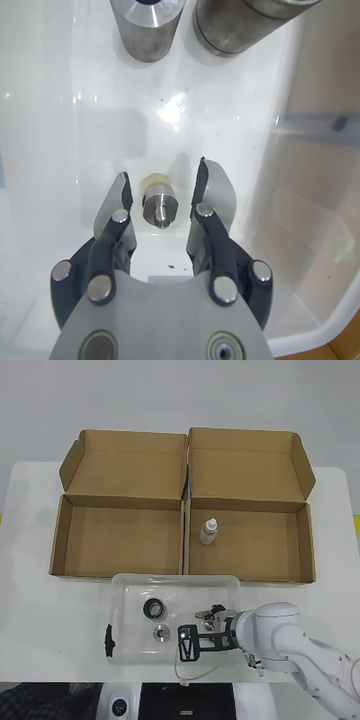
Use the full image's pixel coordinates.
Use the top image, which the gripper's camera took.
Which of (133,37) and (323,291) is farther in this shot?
(323,291)

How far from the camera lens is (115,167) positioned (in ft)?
0.47

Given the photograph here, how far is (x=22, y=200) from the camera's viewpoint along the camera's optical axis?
0.454 feet

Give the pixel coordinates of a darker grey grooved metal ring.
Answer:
(249,23)

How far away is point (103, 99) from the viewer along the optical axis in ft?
0.41

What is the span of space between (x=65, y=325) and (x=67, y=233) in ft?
0.43

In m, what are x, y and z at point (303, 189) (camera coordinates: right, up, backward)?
(0.093, -0.007, -0.128)

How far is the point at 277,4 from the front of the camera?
63mm

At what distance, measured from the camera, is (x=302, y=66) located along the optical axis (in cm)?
12.9

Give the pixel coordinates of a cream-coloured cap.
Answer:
(156, 178)

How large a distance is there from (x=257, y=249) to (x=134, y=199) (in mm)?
135

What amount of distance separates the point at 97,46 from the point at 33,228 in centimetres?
17.0

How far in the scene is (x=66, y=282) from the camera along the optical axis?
0.06 m

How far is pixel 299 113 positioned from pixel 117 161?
155mm

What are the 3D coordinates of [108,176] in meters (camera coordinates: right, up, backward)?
(-0.065, 0.003, -0.145)

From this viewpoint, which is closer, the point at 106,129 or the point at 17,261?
the point at 106,129

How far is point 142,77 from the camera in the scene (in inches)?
4.87

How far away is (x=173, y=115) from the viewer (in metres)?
0.14

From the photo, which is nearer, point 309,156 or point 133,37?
point 133,37
